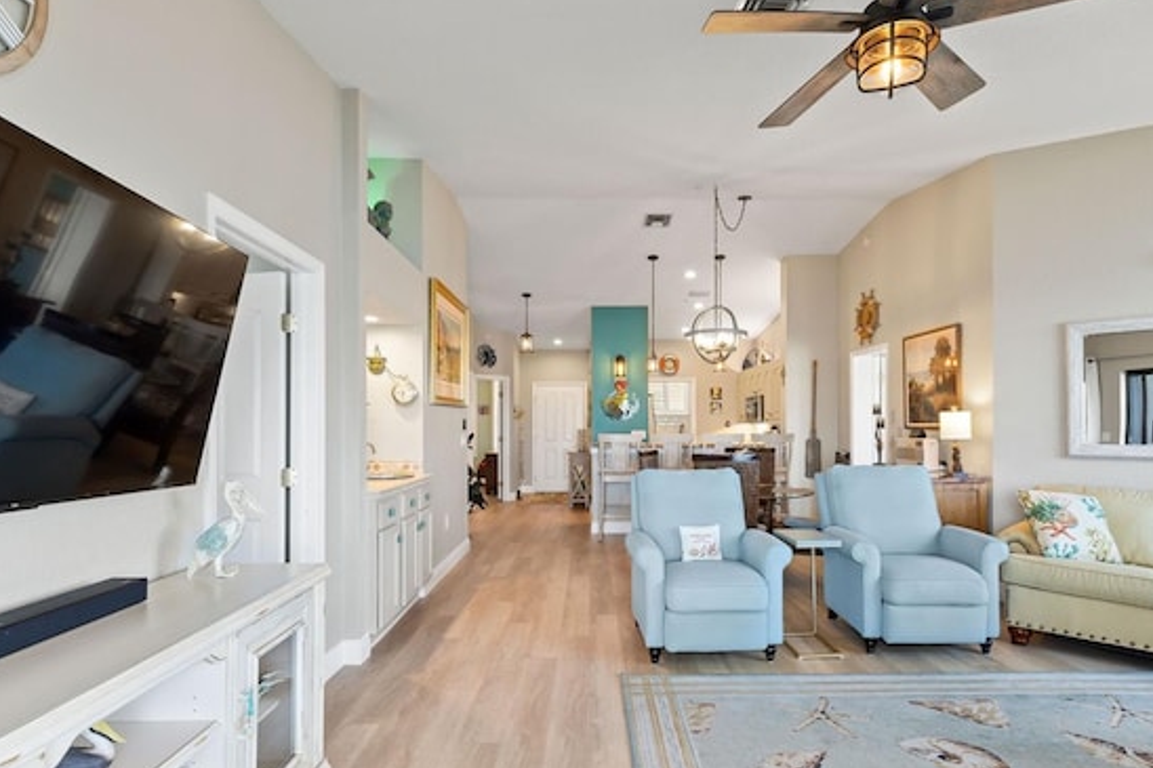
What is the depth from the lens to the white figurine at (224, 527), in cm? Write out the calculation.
Edge pixels: (235, 479), (192, 577)
True size across the line of sight ≈ 32.6 cm
Size in pixels = √((235 - 192)² + (577 - 479)²) = 107 px
Focal length ≈ 620 px
Distance = focal length · true size / size in pixels = 620 · 32.6 / 107 = 188.9 cm
